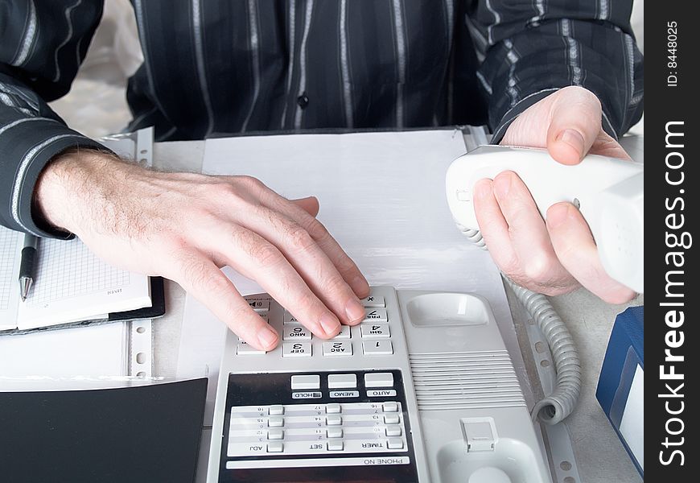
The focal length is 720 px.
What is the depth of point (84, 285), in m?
0.582
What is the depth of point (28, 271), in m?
0.604
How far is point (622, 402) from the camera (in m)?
0.462
